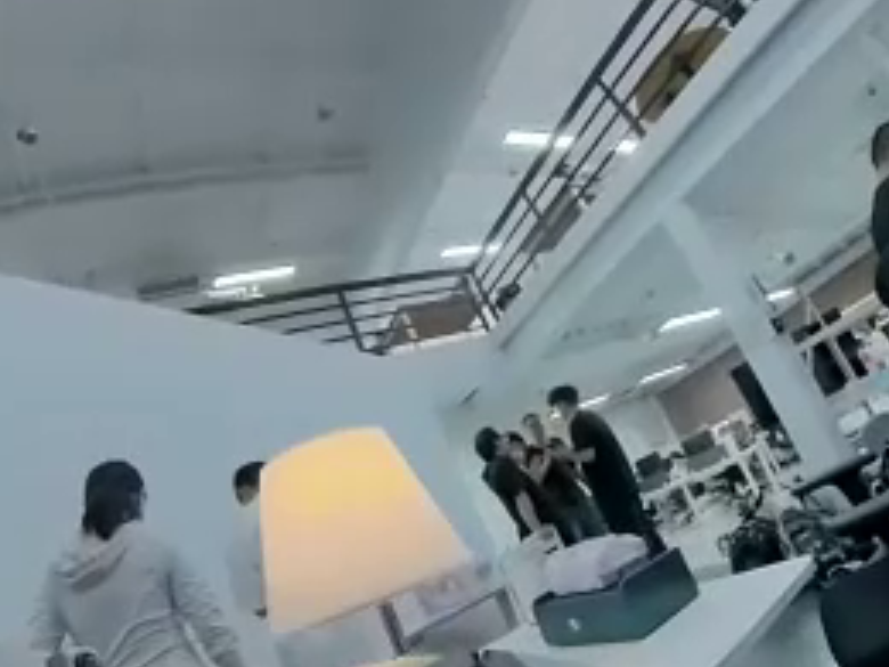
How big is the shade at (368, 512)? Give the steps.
Actual size ≈ 15.6 cm
Endpoints: (266, 549), (427, 492)
Size in pixels = √((427 - 266)² + (549 - 492)²) = 171 px
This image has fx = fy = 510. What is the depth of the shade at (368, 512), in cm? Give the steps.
Depth = focal length · actual size / size in pixels = 510 · 15.6 / 171 = 46.5 cm
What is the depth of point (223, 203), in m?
5.574
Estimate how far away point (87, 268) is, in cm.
530.7
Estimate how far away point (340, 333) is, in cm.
482.7
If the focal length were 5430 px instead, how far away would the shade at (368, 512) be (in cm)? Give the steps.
Depth = focal length · actual size / size in pixels = 5430 · 15.6 / 171 = 495.4 cm
